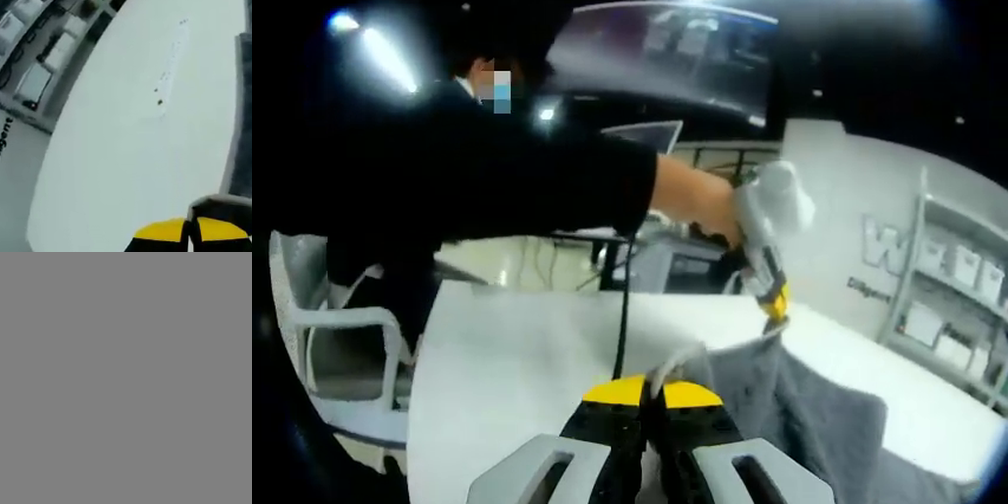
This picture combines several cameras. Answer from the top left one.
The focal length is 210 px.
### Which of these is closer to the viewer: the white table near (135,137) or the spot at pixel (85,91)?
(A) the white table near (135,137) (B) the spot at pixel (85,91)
(A)

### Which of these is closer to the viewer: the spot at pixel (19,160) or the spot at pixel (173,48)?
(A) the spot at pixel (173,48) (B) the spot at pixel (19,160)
(A)

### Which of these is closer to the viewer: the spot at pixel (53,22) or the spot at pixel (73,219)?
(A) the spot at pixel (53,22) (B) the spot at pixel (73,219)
(B)

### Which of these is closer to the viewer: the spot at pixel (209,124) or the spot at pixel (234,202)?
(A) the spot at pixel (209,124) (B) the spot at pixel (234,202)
(B)

